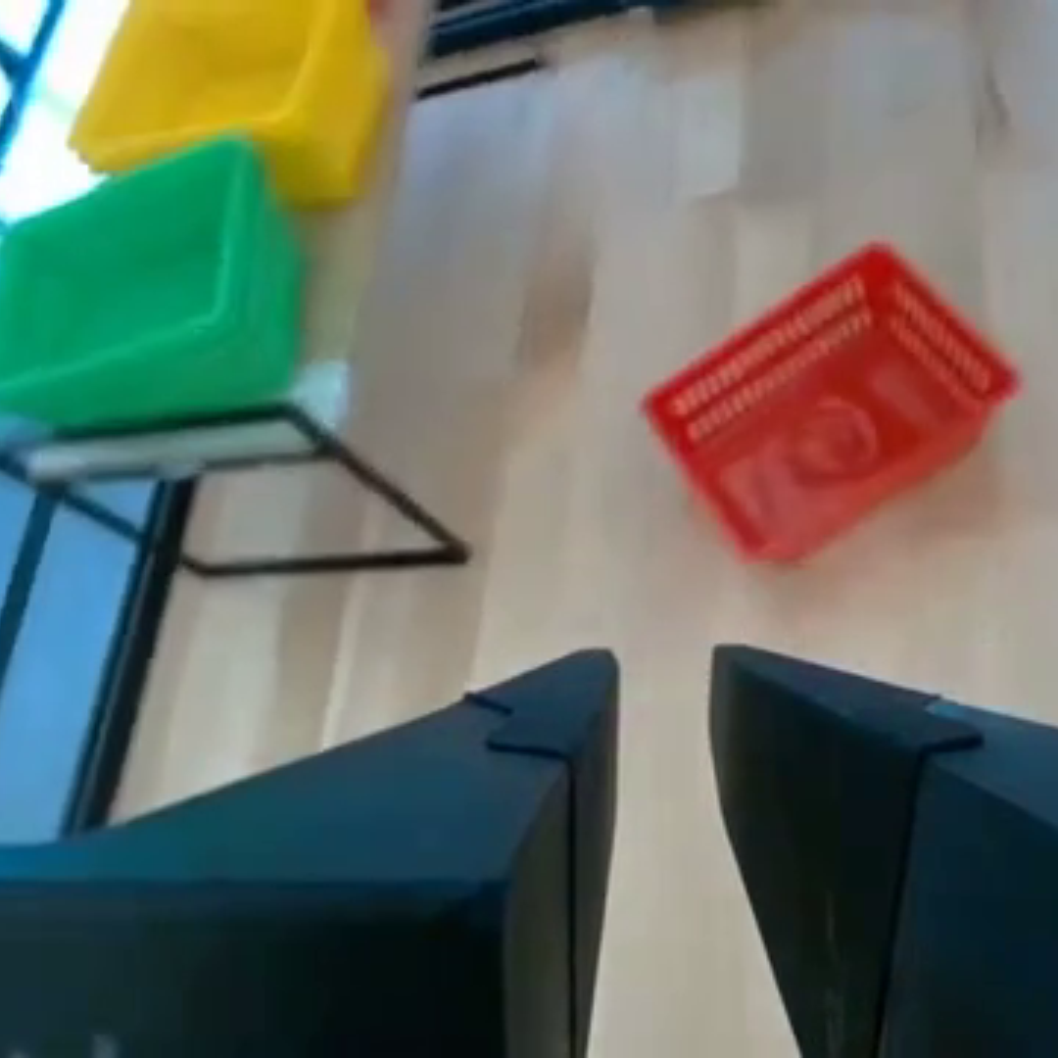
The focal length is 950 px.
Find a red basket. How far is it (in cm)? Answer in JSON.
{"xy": [841, 398], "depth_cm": 53.4}
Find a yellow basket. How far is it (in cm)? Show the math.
Position in the image: (260, 72)
Opposite edges: (86, 102), (383, 102)
Apparent size = 383 - 86 = 297 px
Actual size ~ 15.9 cm
Depth = focal length * actual size / apparent size = 950 * 15.9 / 297 = 50.9 cm
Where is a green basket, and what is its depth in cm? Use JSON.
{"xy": [183, 339], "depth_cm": 41.2}
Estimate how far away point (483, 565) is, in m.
0.574
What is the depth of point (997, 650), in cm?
45.7
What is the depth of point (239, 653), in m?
0.610
